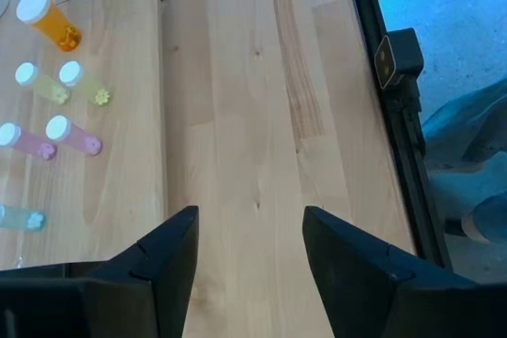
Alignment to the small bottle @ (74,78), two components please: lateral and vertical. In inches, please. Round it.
Adjust 7 in left and 2 in up.
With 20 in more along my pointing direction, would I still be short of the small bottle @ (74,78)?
No.
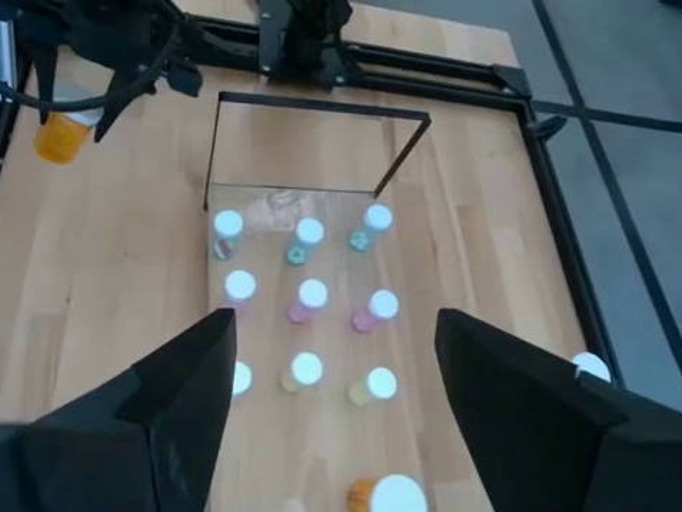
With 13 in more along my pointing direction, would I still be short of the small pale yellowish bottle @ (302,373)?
No.
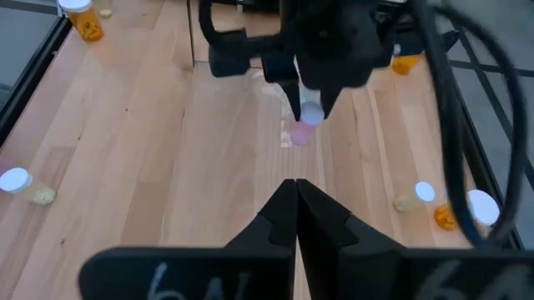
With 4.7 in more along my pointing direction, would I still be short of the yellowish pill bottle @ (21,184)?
Yes.
